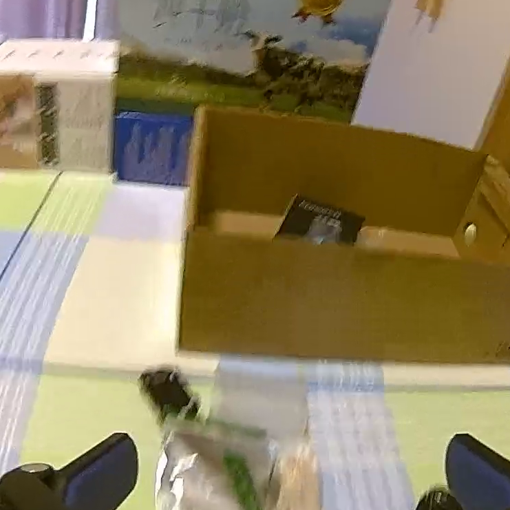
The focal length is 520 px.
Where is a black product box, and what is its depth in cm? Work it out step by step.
Pixel: (323, 218)
Opposite edges: (285, 215), (358, 237)
Size in the image = √((358 − 285)² + (237 − 215)²) = 76 px
Real size ≈ 7.8 cm
Distance = focal length × real size ÷ size in the image = 520 × 7.8 ÷ 76 = 53.4 cm
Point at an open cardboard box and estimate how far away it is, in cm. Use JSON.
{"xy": [363, 299], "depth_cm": 39.5}
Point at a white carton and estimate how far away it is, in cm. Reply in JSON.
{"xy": [46, 110], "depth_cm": 50.5}
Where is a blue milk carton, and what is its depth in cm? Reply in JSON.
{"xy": [252, 24], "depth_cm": 46.2}
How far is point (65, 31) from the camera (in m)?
1.276
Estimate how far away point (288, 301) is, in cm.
38.7
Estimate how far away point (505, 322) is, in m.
0.437
